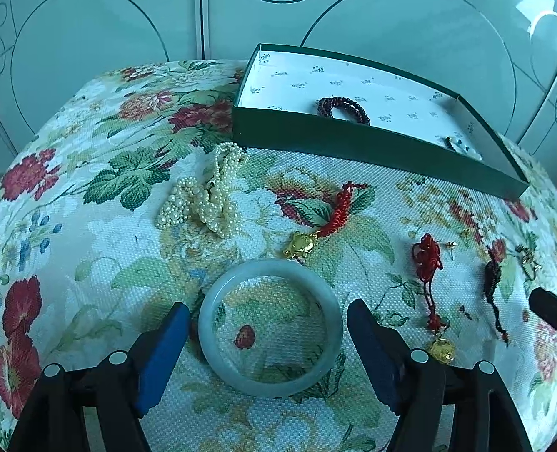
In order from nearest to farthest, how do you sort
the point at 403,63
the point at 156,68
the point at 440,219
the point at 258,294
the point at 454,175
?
1. the point at 258,294
2. the point at 440,219
3. the point at 454,175
4. the point at 156,68
5. the point at 403,63

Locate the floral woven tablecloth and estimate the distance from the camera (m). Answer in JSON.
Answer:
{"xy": [58, 253], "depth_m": 0.126}

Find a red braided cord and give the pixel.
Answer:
[338, 217]

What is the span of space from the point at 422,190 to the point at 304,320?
15.1 cm

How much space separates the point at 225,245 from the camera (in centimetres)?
14.3

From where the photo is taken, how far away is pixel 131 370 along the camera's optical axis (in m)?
0.063

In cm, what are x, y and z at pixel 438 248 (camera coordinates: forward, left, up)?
(14.6, -10.7, -1.3)

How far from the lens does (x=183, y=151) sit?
0.187 metres

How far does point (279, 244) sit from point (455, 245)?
135 mm

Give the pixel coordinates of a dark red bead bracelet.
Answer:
(344, 104)

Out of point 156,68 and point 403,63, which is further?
point 403,63

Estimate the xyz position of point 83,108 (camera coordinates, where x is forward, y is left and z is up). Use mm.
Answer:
(237, 254, 161)

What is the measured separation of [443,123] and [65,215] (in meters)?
0.438

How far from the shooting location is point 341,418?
0.308ft

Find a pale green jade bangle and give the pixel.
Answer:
(270,327)

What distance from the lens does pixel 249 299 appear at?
126 mm

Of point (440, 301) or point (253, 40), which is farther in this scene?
point (253, 40)

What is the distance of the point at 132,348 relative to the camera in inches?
2.88

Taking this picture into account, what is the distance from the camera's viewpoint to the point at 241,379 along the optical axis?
100mm

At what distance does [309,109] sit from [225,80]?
11.9cm

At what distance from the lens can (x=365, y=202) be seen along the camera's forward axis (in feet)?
0.572

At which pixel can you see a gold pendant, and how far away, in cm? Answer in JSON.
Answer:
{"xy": [431, 289], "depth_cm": 13.8}
